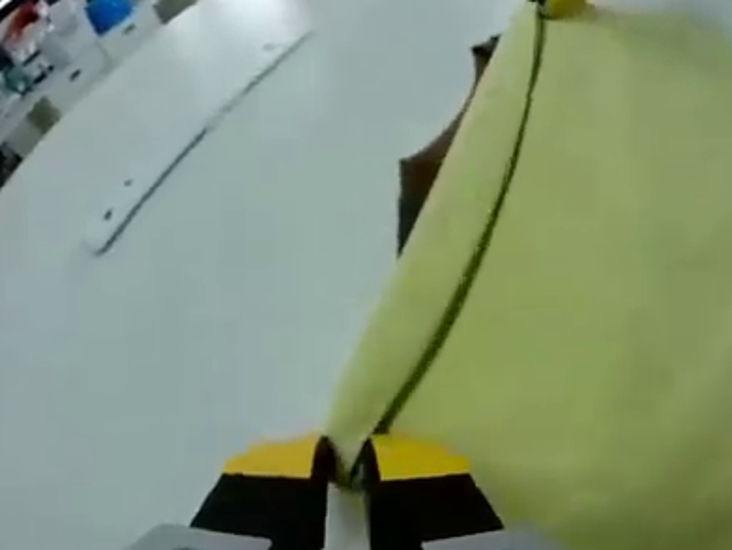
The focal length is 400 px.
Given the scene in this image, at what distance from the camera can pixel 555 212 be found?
0.527 feet

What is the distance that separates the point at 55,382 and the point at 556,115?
335mm

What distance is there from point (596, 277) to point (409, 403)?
88mm

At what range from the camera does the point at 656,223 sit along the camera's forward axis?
5.48 inches

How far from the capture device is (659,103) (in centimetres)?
16.5

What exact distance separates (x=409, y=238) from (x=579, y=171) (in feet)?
0.299

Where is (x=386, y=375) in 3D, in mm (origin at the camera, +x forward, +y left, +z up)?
(136, -7, -35)

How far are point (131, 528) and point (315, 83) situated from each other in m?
0.305

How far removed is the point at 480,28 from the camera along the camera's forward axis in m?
0.260

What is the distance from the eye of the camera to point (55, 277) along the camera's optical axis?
9.77 inches

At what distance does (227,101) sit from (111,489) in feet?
0.981

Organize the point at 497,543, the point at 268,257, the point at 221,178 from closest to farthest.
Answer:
1. the point at 497,543
2. the point at 268,257
3. the point at 221,178

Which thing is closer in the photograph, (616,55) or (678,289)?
(678,289)

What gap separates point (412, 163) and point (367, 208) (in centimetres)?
3.1

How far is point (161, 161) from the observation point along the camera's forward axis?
0.920 ft

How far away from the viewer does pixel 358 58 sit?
0.278 metres

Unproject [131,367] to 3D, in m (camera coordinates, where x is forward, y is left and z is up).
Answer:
(0.175, 0.120, -0.048)

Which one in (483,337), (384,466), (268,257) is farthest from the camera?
(268,257)

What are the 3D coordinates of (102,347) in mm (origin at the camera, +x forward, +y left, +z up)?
(190, 151, -42)

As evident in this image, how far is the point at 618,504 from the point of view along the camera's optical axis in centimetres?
8.9

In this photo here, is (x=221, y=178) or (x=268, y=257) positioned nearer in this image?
(x=268, y=257)

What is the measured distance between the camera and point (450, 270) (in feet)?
0.514

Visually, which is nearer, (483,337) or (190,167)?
(483,337)
